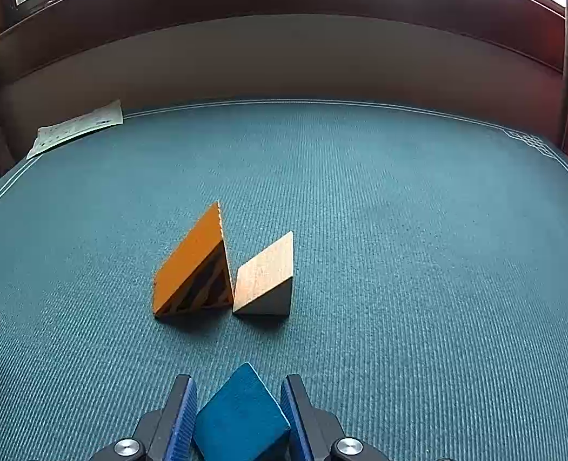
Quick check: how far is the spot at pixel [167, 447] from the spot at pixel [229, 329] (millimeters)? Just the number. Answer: 82
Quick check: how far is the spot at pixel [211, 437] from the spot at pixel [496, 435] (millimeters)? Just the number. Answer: 120
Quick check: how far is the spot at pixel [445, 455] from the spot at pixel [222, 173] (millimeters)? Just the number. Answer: 239
